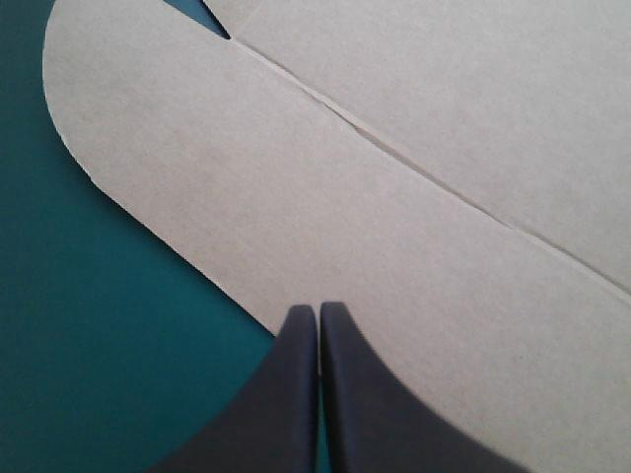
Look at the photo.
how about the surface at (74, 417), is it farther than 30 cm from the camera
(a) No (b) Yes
a
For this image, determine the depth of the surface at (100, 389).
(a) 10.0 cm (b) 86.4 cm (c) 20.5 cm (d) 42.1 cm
c
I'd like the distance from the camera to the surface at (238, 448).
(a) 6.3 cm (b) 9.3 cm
a
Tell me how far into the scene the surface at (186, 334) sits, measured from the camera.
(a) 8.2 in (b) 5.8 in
a
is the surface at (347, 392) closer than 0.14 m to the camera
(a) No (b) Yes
b
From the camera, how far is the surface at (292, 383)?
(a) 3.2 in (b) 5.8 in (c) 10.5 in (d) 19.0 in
a
